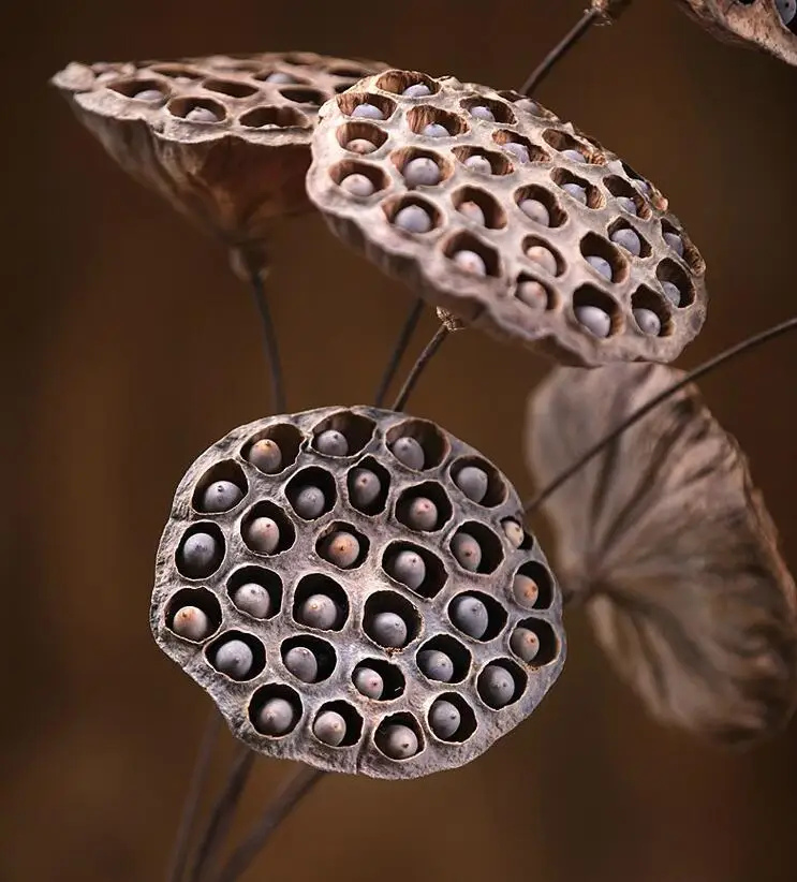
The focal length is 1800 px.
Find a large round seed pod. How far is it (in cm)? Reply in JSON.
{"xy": [356, 593], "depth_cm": 41.3}
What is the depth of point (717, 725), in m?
0.55
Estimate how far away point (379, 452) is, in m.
0.43
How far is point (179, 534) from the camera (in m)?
0.41
